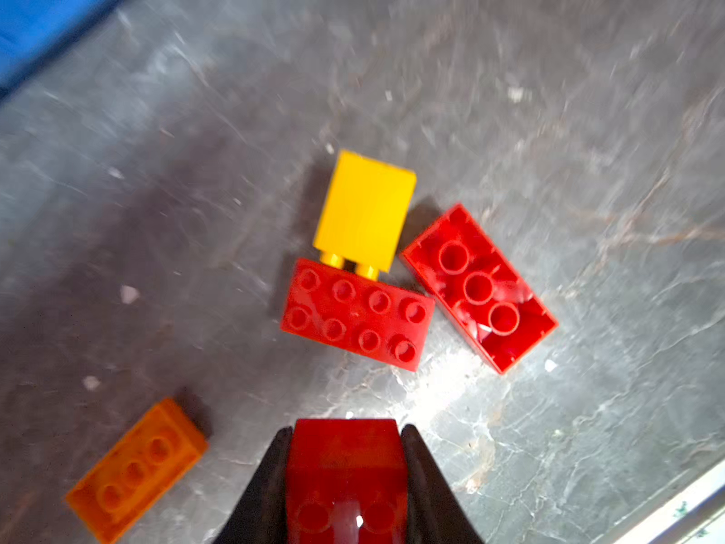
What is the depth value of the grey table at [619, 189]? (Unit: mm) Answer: 156 millimeters
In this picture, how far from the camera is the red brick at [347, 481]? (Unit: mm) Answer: 72 millimeters
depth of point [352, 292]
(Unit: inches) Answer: 5.2 inches
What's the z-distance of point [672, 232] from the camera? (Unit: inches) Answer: 6.2 inches
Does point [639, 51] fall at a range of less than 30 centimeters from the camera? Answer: Yes
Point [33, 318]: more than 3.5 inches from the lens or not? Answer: Yes
